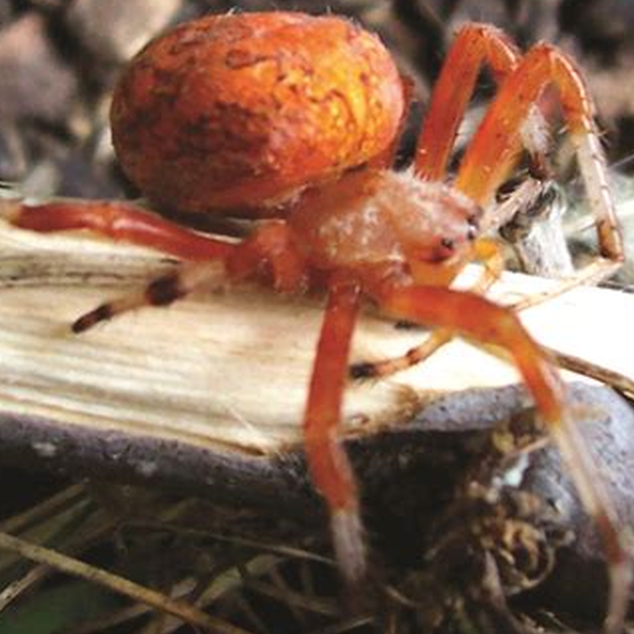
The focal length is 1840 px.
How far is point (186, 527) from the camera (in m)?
0.082
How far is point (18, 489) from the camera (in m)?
0.089
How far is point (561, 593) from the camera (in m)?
0.068
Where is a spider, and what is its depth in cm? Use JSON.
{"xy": [341, 210], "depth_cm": 7.9}
